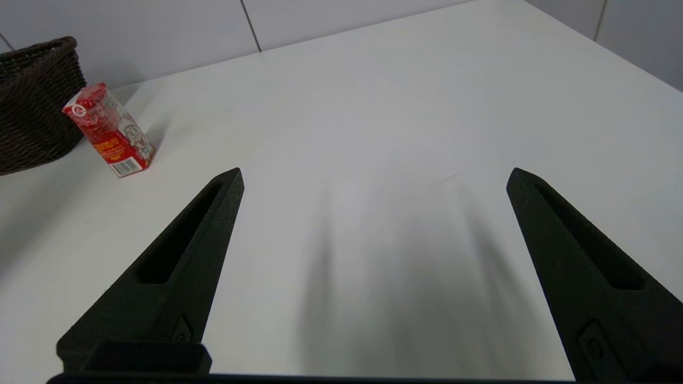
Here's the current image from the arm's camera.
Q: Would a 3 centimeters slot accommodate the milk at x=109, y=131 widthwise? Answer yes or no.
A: No
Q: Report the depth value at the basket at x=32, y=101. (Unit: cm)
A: 38.2
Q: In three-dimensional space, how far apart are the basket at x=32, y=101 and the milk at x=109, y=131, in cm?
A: 12.9
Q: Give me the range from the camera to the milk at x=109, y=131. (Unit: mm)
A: 340
